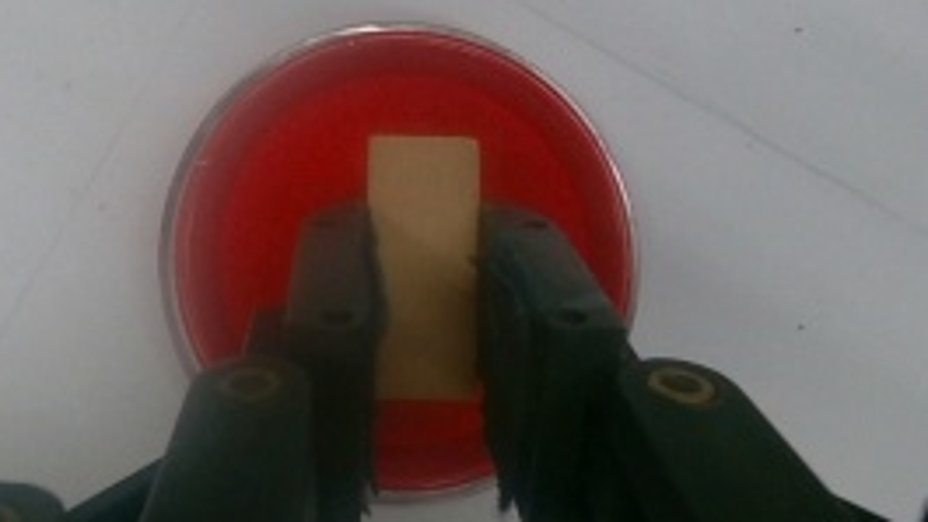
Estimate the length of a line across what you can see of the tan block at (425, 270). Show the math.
Actual span ≈ 3.3 cm
Opposite edges: (425, 138), (425, 401)
Span in the image = 401 − 138 = 263 px
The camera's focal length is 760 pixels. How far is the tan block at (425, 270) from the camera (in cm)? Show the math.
Distance from the camera = focal length × actual span / span in the image = 760 × 3.3 / 263 = 9.5 cm
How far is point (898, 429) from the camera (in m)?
0.150
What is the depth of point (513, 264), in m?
0.087
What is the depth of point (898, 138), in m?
0.156
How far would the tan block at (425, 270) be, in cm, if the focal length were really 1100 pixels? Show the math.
Distance from the camera = focal length × actual span / span in the image = 1100 × 3.3 / 263 = 13.8 cm
